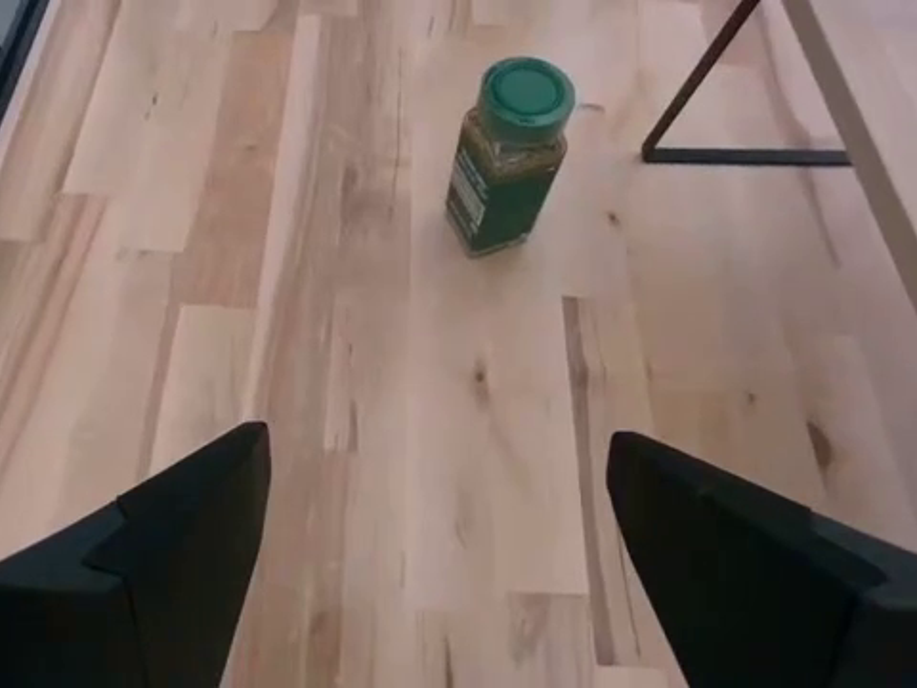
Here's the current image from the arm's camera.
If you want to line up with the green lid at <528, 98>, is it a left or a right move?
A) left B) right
B)

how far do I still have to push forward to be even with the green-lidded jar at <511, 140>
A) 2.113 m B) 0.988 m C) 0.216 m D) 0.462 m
C)

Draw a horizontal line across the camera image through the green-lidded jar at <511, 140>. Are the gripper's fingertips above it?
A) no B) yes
A)

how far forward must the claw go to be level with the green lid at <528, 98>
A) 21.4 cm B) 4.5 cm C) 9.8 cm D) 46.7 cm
A)

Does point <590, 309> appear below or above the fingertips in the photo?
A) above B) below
A)

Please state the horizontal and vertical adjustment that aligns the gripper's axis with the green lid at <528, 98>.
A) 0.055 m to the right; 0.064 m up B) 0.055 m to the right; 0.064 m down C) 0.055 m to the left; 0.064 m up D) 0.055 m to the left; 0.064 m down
A)

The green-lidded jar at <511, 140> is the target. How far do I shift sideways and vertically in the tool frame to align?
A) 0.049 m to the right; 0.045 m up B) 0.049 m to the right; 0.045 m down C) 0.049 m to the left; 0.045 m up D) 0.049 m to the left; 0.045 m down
A)

